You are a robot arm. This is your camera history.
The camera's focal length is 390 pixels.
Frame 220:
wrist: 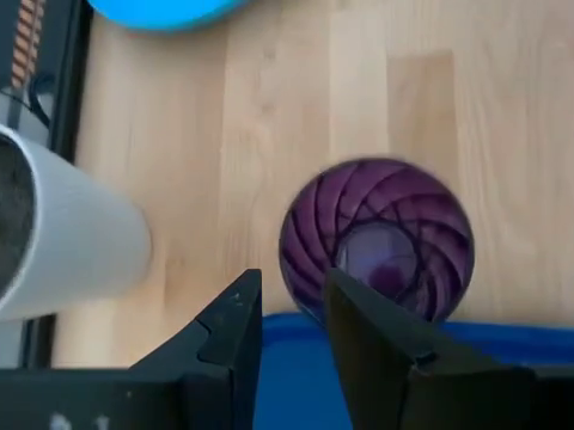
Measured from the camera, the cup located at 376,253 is 16.8 cm away.
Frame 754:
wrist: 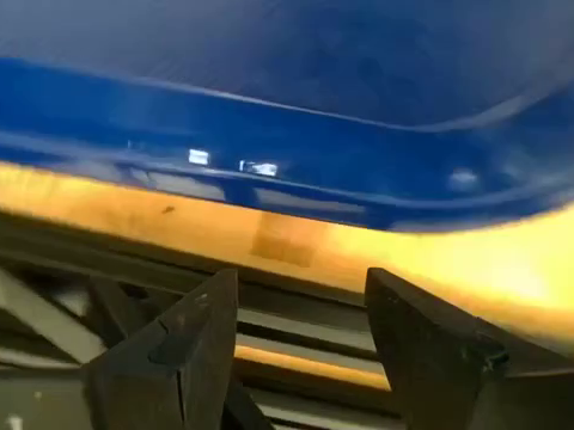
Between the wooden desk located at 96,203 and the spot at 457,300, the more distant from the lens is the spot at 457,300.
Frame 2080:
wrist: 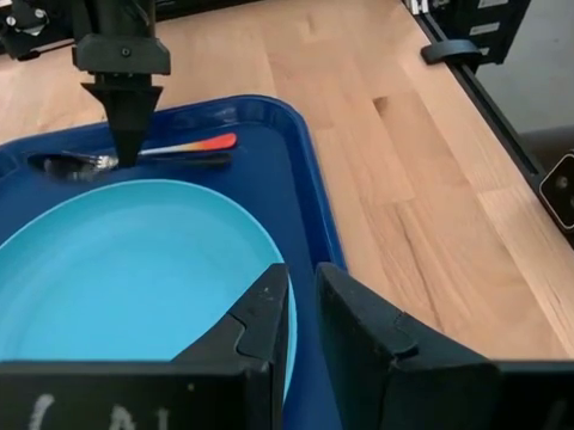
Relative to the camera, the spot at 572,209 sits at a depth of 28.2 cm.
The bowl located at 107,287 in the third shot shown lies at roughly 29.5 cm from the camera.
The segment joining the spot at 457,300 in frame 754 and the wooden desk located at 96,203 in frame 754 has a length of 13.9 cm.
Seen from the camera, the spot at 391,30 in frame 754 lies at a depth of 10.1 cm.
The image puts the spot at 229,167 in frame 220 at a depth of 31.6 cm.
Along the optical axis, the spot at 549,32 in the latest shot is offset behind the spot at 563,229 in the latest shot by 135.7 cm.
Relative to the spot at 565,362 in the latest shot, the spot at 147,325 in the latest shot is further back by 23.7 cm.
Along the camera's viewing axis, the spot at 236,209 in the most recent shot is 29.0 cm out.
